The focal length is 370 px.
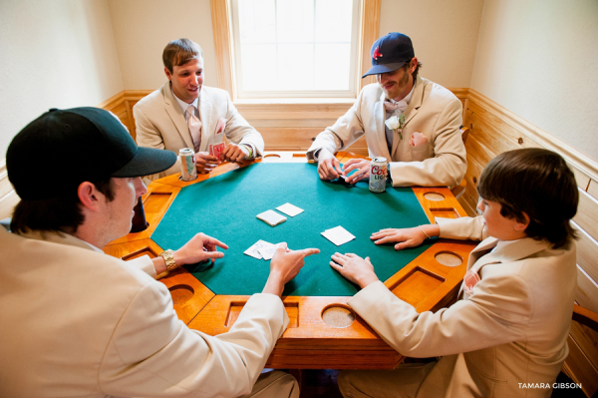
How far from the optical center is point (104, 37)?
3.24 m

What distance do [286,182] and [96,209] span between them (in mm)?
1237

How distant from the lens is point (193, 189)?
197cm

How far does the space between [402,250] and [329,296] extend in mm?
395

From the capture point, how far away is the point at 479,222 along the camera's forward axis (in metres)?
1.48

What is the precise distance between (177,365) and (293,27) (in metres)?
3.40

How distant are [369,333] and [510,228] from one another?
1.69ft

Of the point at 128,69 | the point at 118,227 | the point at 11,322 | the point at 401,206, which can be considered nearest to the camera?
the point at 11,322

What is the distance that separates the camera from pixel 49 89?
2.42m

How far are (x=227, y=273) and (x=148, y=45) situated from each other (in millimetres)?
2961

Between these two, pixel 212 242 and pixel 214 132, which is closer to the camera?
pixel 212 242

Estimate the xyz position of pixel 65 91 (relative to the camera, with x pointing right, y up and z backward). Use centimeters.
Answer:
(-166, 76, -261)

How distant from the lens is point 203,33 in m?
3.41

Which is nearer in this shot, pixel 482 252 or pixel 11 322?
pixel 11 322

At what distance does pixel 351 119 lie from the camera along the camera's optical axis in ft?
8.44

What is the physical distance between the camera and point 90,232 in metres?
0.93

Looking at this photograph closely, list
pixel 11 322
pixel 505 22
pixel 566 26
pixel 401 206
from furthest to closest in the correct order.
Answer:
pixel 505 22
pixel 566 26
pixel 401 206
pixel 11 322

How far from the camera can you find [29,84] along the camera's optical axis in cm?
222

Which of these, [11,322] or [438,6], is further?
[438,6]

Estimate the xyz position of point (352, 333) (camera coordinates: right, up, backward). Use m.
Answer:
(0.16, -0.40, -1.10)

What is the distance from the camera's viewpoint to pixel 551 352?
3.50 feet

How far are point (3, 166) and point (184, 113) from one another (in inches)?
41.1

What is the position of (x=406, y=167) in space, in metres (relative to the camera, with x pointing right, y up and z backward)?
(0.58, 0.17, -1.99)
